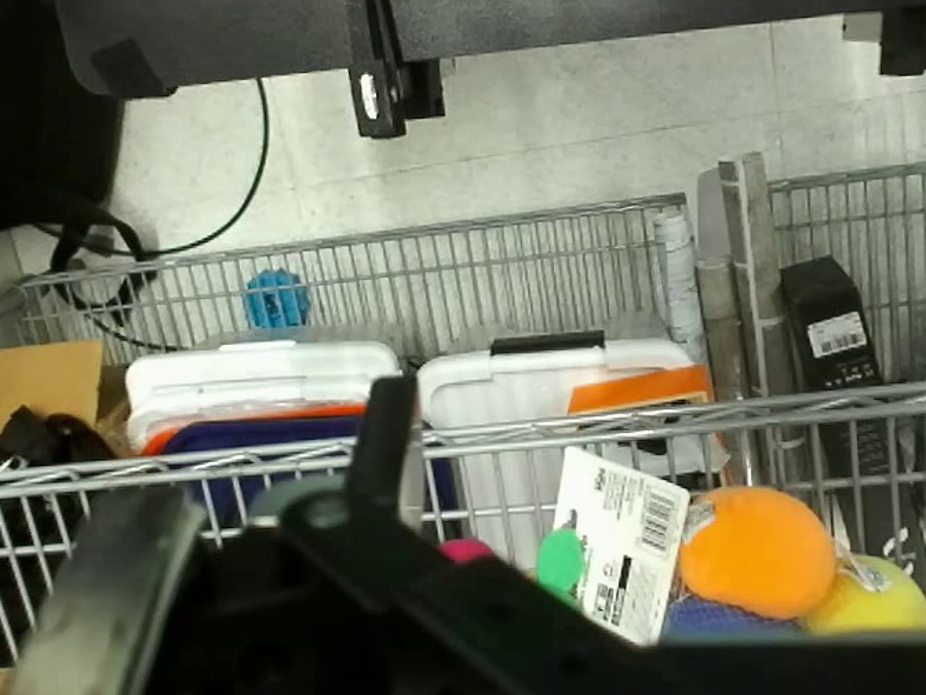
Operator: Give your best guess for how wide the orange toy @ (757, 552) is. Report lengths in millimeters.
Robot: My estimate is 78 millimeters.
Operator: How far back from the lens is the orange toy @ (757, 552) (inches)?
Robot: Its depth is about 20.8 inches.
